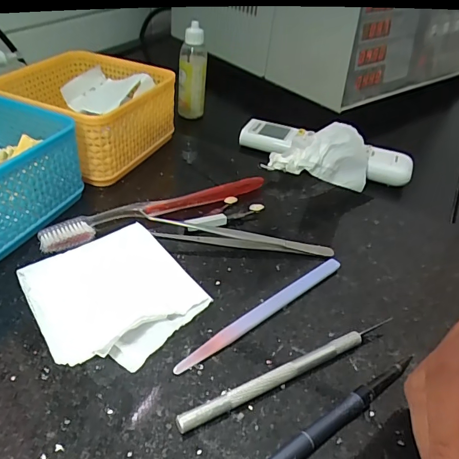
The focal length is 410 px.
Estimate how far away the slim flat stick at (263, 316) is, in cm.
25.5
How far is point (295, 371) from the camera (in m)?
0.22
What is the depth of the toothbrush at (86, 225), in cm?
32.1
